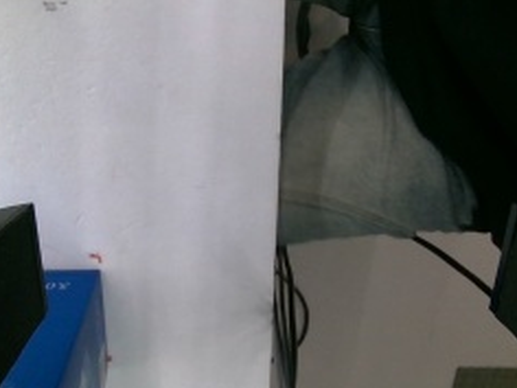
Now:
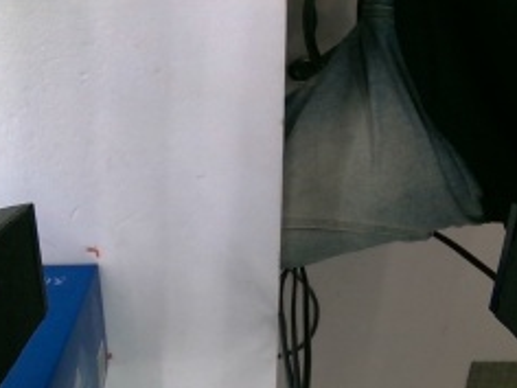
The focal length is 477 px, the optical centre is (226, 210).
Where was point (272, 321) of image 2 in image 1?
[268, 325]
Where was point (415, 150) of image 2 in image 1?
[403, 163]
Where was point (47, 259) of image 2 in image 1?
[48, 262]
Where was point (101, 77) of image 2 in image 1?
[107, 91]
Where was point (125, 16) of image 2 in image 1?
[132, 34]
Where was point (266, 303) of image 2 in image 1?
[260, 308]
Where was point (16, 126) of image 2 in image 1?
[24, 136]
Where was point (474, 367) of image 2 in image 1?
[459, 372]
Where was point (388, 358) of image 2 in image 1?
[376, 363]
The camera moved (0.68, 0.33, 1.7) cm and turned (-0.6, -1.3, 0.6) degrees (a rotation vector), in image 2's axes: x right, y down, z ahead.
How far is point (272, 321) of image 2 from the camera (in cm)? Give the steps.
Same point in image 1: (268, 325)
Lens distortion: small
Corrected for the turn = (268, 325) rotated by (0.6, 1.3, -0.6) degrees = (280, 319)
Disparity in x = 280 - 272 = 8 px, too small to triangulate
Depth by eye: about 40.1 cm
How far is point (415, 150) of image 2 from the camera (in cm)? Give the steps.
Same point in image 1: (403, 163)
Lens distortion: small
Corrected for the turn = (403, 163) rotated by (0.6, 1.3, -0.6) degrees = (415, 156)
Disparity in y = 156 - 150 = 6 px, too small to triangulate
Depth by eye: about 43.7 cm
